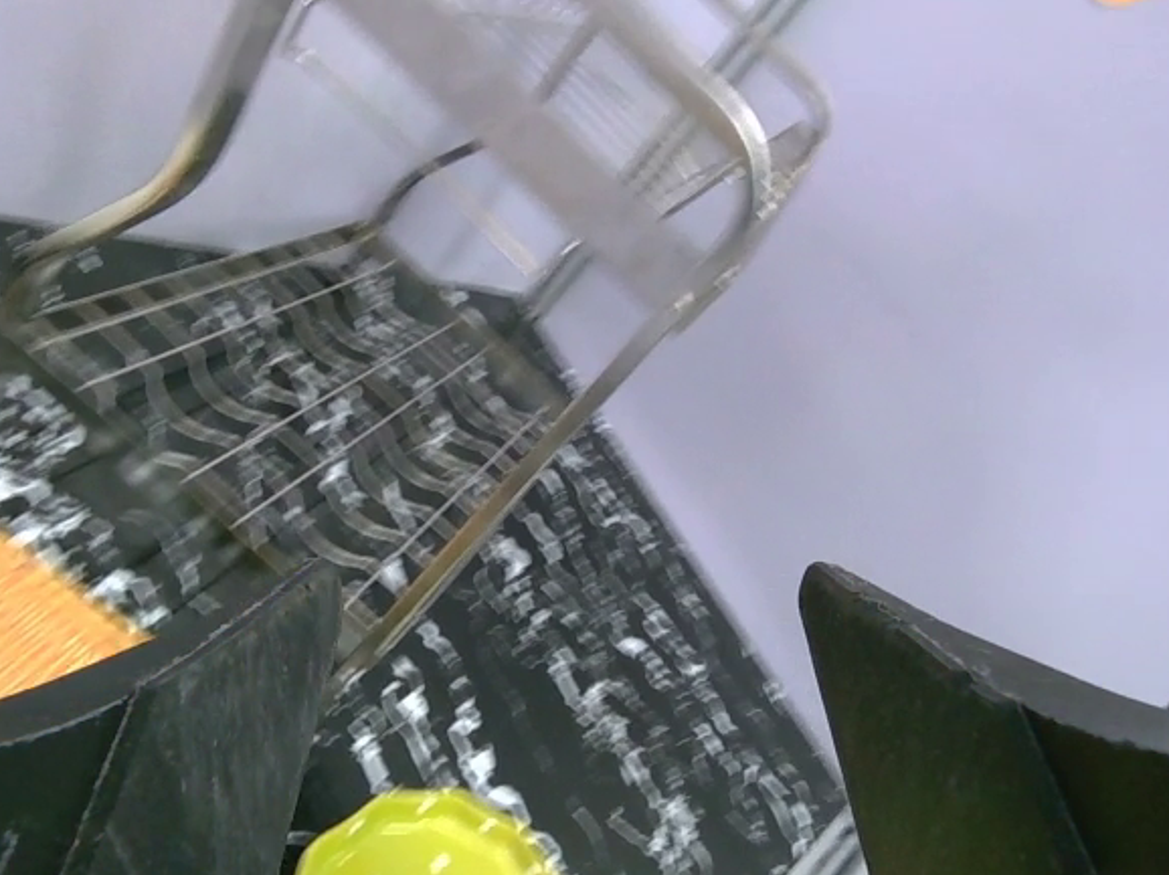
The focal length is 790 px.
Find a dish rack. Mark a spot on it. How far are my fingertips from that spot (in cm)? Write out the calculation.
Where the fingertips would meet: pixel (577, 588), depth ≈ 14.9 cm
Dish rack: pixel (263, 386), depth ≈ 63.1 cm
Forward = object depth - fingertip depth = 63.1 - 14.9 = 48.2 cm
Right of the fingertips ≈ -25.8 cm
Down from the fingertips ≈ -9.9 cm
Total distance = √(forward² + right² + down²) = √(48.2² + (-25.8)² + (-9.9)²) = 55.6 cm
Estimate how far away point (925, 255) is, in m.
0.740
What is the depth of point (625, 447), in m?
0.942
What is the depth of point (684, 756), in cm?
67.8
